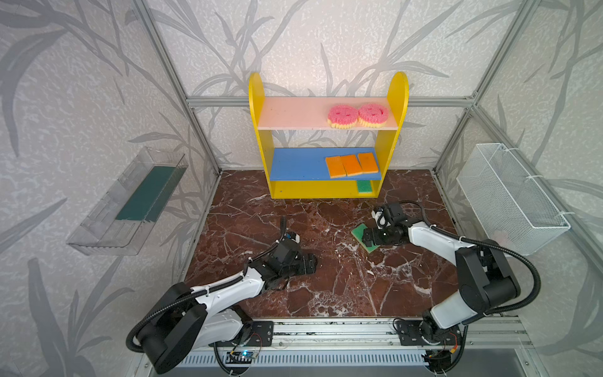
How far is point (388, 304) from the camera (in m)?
0.82
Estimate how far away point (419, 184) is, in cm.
117.9
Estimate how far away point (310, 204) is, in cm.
109.4
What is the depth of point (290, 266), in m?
0.73
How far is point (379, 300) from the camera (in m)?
0.82
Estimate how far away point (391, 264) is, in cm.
91.0
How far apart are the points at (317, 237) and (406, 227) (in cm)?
41.8
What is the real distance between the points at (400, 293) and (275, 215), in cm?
59.8
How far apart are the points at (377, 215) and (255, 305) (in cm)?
54.7
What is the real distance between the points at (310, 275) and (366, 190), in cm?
47.8
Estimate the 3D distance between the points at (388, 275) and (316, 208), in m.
0.41
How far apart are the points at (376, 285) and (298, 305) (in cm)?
29.3
